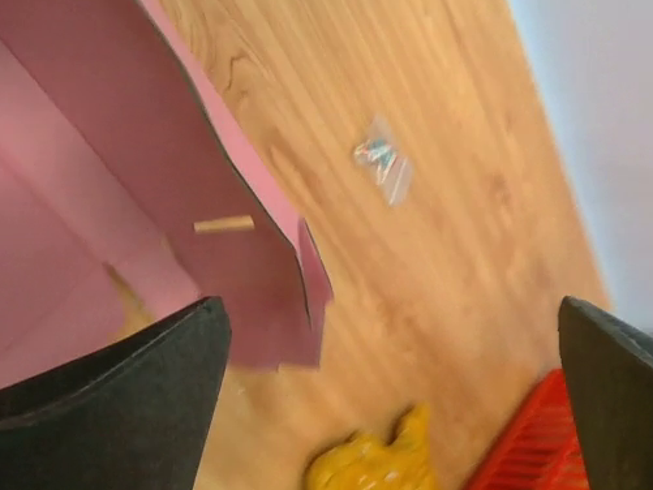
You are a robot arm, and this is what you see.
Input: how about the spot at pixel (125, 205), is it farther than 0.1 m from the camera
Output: Yes
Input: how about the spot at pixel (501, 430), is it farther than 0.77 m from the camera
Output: No
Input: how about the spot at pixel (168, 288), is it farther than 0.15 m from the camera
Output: Yes
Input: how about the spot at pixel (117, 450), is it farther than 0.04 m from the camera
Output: Yes
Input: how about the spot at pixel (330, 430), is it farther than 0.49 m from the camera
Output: No
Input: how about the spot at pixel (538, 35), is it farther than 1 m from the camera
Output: No
